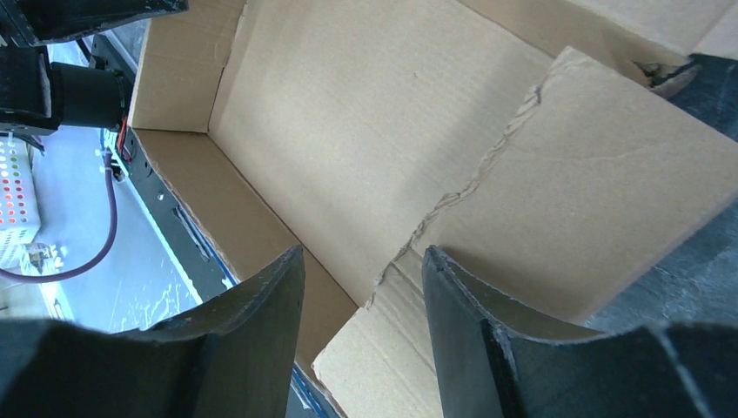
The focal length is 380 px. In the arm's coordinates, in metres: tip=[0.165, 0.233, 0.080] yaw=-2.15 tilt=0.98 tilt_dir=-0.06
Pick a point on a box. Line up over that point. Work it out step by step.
Box: pixel (367, 130)
Where the gripper would land: (442, 231)
Offset right in the image ≈ -0.051 m
Offset up in the image ≈ 0.059 m
Image right, in the arm's axes = (cos(yaw), sin(yaw)) = (cos(-2.15), sin(-2.15)) = (-0.547, -0.837)
Image up, in the arm's axes = (-sin(yaw), cos(yaw)) = (0.837, -0.547)
Move = offset right · image right + offset up · image up = -0.051 · (-0.547, -0.837) + 0.059 · (0.837, -0.547) = (0.077, 0.010) m
Target = tip + move = (0.165, 0.233) + (0.077, 0.010) = (0.242, 0.243) m
Distance to move = √(0.077² + 0.010²) = 0.078 m
Lined up already (within 0.02 m)? 0.078 ≥ 0.02, so no
